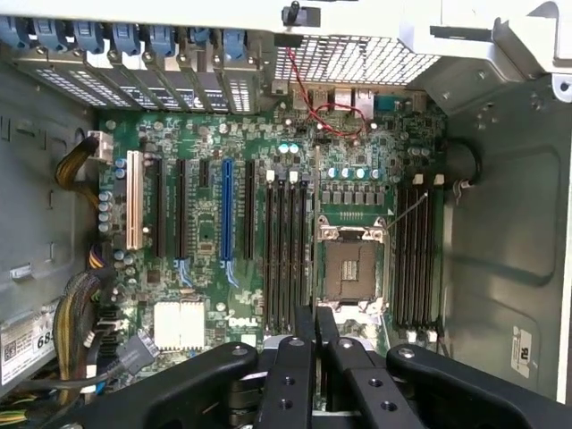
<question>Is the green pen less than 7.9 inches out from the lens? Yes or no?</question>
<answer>can't see any green pen</answer>
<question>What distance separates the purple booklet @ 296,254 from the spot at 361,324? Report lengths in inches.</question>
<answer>not visible</answer>
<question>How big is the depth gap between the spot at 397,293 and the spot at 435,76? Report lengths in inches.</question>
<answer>3.4</answer>
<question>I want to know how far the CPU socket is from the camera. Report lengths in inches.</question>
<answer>13.4</answer>
